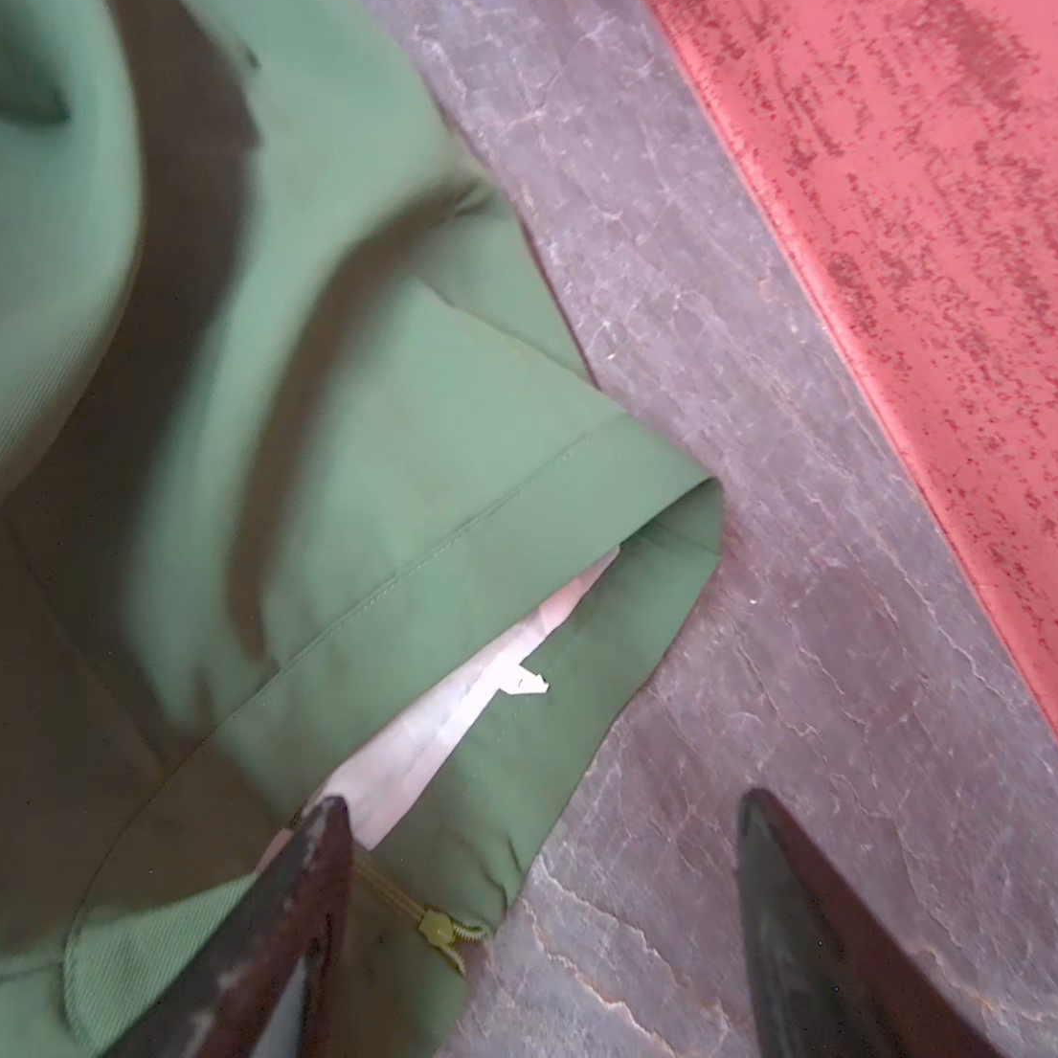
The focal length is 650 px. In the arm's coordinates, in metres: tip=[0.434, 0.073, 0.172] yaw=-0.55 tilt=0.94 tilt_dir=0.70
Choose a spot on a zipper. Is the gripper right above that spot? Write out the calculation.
Zipper: at (442, 934)
Where the gripper would land: (362, 800)
Gap right in the picture ≈ 0.030 m
Gap up in the picture ≈ -0.038 m
Picture right, in the arm's axes = (cos(yaw), sin(yaw)) = (cos(-0.55), sin(-0.55)) = (0.853, -0.523)
Picture up, in the arm's axes = (-sin(yaw), cos(yaw)) = (0.523, 0.853)
Move = gap right * picture right + gap up * picture up = 0.030 * (0.853, -0.523) + (-0.038) * (0.523, 0.853) = (0.006, -0.048) m
Target = tip + move = (0.434, 0.073) + (0.006, -0.048) = (0.440, 0.025) m
Distance to move = sqrt(0.006^2 + (-0.048)^2) = 0.048 m
Lined up (within 0.02 m)? 0.048 >= 0.02, so no
